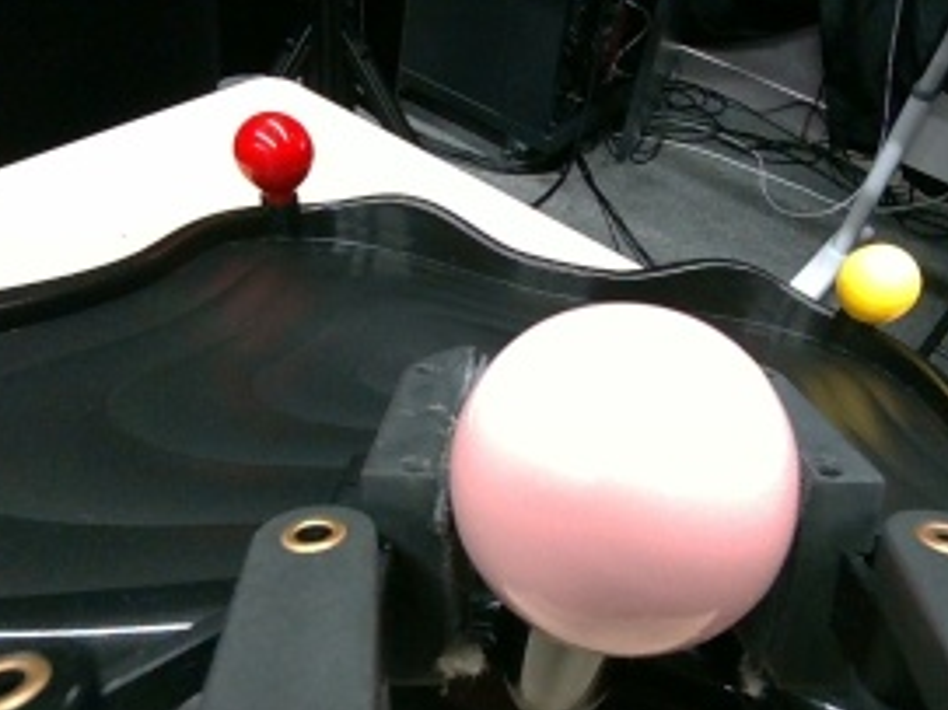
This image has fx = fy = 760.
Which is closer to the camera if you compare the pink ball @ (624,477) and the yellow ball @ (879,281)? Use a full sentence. In the depth comparison of the pink ball @ (624,477) and the yellow ball @ (879,281), the closer one is the pink ball.
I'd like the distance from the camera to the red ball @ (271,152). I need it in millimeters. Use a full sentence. The red ball @ (271,152) appears at a camera distance of 291 millimeters.
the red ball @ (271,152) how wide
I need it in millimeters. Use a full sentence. To grasp the red ball @ (271,152), the gripper must open about 30 millimeters.
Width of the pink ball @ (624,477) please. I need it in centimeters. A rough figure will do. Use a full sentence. For the pink ball @ (624,477), the width is 3 centimeters.
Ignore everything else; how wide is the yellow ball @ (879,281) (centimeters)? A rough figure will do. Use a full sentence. For the yellow ball @ (879,281), the width is 3 centimeters.
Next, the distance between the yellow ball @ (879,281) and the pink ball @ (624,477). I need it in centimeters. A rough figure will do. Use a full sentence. Going straight from the yellow ball @ (879,281) to the pink ball @ (624,477) covers 27 centimeters.
